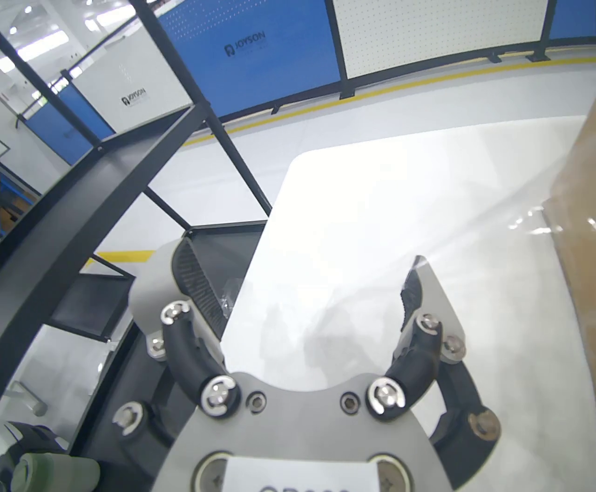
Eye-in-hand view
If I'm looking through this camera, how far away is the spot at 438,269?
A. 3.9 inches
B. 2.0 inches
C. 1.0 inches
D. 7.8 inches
D.
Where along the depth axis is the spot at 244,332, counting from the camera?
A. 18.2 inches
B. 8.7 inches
B.
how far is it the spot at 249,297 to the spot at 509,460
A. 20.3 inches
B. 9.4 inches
B.
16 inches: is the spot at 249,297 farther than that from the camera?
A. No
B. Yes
A.
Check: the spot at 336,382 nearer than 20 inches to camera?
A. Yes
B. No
A.
